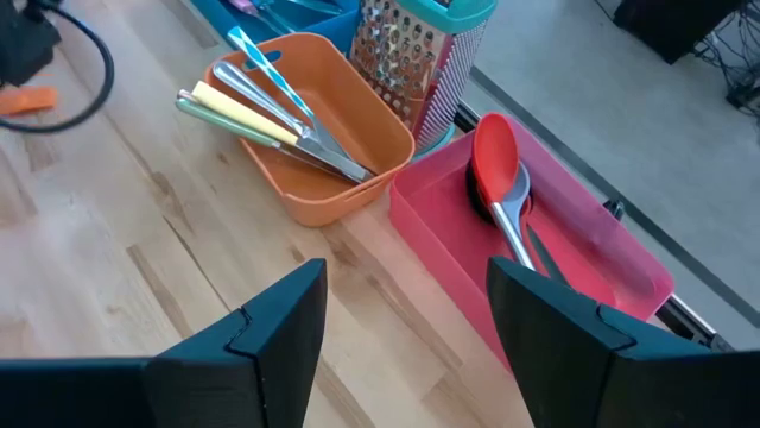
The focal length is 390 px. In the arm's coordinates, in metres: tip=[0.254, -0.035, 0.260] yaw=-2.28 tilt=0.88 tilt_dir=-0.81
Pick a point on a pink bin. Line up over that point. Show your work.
Pink bin: at (610, 269)
Where the gripper would land: (352, 381)
Offset right in the image: about 0.286 m
Offset up in the image: about 0.121 m
Image right, in the arm's axes = (cos(yaw), sin(yaw)) = (cos(-2.28), sin(-2.28)) = (-0.651, -0.759)
Image up, in the arm's axes = (-sin(yaw), cos(yaw)) = (0.759, -0.651)
Move = offset right * image right + offset up * image up = 0.286 * (-0.651, -0.759) + 0.121 * (0.759, -0.651) = (-0.094, -0.296) m
Target = tip + move = (0.254, -0.035) + (-0.094, -0.296) = (0.160, -0.331) m
Length of the move = sqrt((-0.094)^2 + (-0.296)^2) = 0.311 m
Already lined up (within 0.02 m)? 0.311 >= 0.02, so no
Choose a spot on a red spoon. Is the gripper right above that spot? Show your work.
Red spoon: at (494, 144)
Where the gripper would land: (352, 381)
Offset right in the image: about 0.144 m
Offset up in the image: about 0.238 m
Image right, in the arm's axes = (cos(yaw), sin(yaw)) = (cos(-2.28), sin(-2.28)) = (-0.651, -0.759)
Image up, in the arm's axes = (-sin(yaw), cos(yaw)) = (0.759, -0.651)
Move = offset right * image right + offset up * image up = 0.144 * (-0.651, -0.759) + 0.238 * (0.759, -0.651) = (0.087, -0.264) m
Target = tip + move = (0.254, -0.035) + (0.087, -0.264) = (0.341, -0.299) m
Length of the move = sqrt(0.087^2 + (-0.264)^2) = 0.278 m
Lined up (within 0.02 m)? 0.278 >= 0.02, so no
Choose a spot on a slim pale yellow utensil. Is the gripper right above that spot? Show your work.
Slim pale yellow utensil: at (209, 96)
Where the gripper would land: (352, 381)
Offset right in the image: about -0.154 m
Offset up in the image: about 0.243 m
Image right, in the arm's axes = (cos(yaw), sin(yaw)) = (cos(-2.28), sin(-2.28)) = (-0.651, -0.759)
Image up, in the arm's axes = (-sin(yaw), cos(yaw)) = (0.759, -0.651)
Move = offset right * image right + offset up * image up = -0.154 * (-0.651, -0.759) + 0.243 * (0.759, -0.651) = (0.285, -0.041) m
Target = tip + move = (0.254, -0.035) + (0.285, -0.041) = (0.539, -0.076) m
Length of the move = sqrt(0.285^2 + (-0.041)^2) = 0.288 m
Lined up (within 0.02 m)? 0.288 >= 0.02, so no
